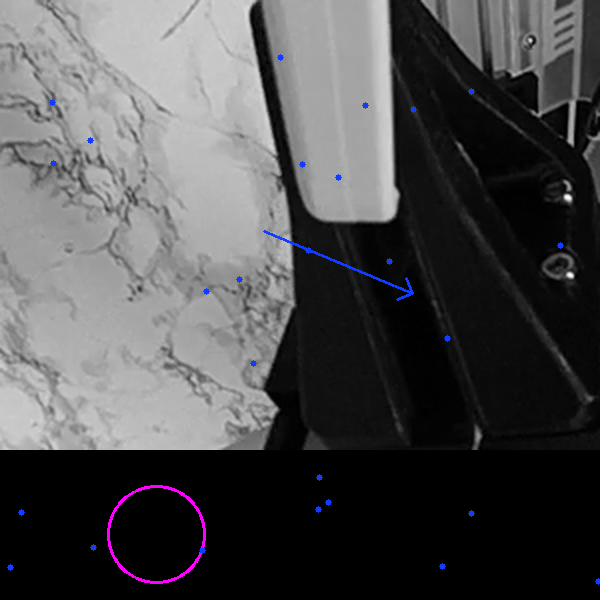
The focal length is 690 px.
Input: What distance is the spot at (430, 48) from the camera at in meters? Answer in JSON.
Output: {"result_m": 0.107}
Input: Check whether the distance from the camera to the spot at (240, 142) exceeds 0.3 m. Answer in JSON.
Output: {"result": true}
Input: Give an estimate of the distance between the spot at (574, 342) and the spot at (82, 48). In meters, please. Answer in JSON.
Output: {"result_m": 0.272}
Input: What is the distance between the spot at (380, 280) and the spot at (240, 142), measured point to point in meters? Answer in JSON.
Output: {"result_m": 0.286}
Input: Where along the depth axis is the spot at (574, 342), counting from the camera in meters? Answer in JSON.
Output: {"result_m": 0.103}
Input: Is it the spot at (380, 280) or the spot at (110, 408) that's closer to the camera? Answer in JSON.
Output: {"result": "spot at (380, 280)"}
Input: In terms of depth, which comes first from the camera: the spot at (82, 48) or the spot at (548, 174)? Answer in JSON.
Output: {"result": "spot at (548, 174)"}
